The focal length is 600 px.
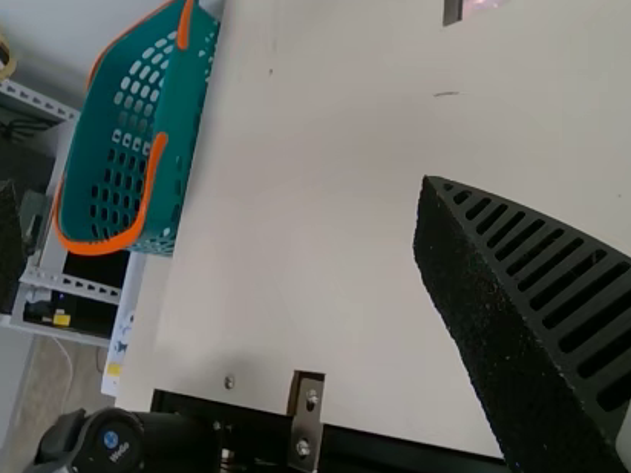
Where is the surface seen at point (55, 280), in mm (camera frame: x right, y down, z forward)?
(-582, 100, 1305)

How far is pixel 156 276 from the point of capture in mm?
884

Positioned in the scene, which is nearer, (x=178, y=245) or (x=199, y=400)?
(x=199, y=400)

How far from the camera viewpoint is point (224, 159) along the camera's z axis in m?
0.726

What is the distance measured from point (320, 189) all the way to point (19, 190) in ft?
3.101

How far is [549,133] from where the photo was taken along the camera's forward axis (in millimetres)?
448

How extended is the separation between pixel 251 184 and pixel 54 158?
35.14 inches

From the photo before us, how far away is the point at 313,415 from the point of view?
527 mm

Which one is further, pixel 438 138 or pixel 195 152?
pixel 195 152

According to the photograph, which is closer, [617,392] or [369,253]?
[617,392]

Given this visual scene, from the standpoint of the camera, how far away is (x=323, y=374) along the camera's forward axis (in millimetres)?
530

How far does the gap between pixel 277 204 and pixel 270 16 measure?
26.8 centimetres

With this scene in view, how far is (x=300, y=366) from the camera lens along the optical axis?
1.804 feet

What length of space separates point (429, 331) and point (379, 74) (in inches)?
10.08

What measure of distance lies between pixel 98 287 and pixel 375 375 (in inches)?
41.81

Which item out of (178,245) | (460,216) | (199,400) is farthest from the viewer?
(178,245)

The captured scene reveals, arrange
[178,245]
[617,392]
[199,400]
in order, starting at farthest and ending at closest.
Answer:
[178,245], [199,400], [617,392]

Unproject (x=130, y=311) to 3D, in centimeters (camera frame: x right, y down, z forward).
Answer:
(-39.5, 16.1, 126.6)

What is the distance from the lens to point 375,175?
1.810ft

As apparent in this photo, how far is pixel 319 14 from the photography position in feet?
2.210

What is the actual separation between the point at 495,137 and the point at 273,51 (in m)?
0.338

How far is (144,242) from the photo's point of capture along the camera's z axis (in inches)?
30.66

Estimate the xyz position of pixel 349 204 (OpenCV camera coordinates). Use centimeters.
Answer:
(3.1, -3.0, 56.3)
